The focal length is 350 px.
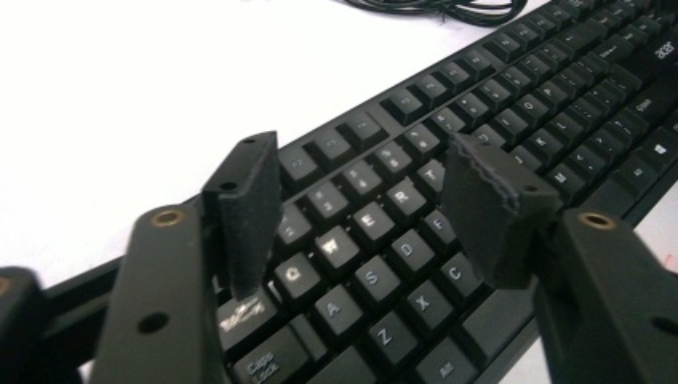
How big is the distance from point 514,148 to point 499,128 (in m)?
0.012

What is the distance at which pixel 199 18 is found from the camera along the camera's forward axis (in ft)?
0.760

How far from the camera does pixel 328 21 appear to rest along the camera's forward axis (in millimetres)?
243

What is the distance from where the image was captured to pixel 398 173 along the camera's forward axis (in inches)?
6.15

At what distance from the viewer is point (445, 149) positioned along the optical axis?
0.171 meters

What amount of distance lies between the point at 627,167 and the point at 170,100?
0.793 feet

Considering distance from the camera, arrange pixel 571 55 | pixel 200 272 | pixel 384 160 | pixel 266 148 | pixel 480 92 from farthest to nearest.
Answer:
pixel 571 55, pixel 480 92, pixel 384 160, pixel 266 148, pixel 200 272

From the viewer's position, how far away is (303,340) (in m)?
0.120

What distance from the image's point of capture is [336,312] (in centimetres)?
12.5

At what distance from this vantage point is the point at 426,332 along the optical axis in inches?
4.93

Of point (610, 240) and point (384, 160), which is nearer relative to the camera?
point (610, 240)

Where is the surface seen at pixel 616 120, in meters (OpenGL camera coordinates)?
(0.149, 0.038, -0.185)

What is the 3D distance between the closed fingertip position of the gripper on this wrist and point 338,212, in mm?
39

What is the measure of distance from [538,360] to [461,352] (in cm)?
4.3

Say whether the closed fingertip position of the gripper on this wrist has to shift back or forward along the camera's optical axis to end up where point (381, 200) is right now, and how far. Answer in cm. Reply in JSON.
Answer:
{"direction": "forward", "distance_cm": 4.2}

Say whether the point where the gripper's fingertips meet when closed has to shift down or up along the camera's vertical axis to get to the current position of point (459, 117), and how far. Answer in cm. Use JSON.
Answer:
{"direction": "up", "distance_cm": 3.4}

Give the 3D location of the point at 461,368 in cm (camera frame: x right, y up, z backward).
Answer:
(4.2, -6.2, -12.0)

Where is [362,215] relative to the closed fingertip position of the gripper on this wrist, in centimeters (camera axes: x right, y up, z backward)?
(0.5, -1.4, -3.6)

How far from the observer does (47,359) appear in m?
0.062

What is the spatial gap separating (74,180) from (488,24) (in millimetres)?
277

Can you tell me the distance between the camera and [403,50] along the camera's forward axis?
0.765 ft

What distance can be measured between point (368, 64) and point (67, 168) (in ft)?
0.574

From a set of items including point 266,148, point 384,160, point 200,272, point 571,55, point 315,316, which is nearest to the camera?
point 200,272

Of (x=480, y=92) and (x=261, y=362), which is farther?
(x=480, y=92)

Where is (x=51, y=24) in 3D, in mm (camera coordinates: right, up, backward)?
(-180, 105, -217)

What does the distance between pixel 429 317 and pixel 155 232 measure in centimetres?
9.7

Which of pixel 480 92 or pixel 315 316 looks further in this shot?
pixel 480 92
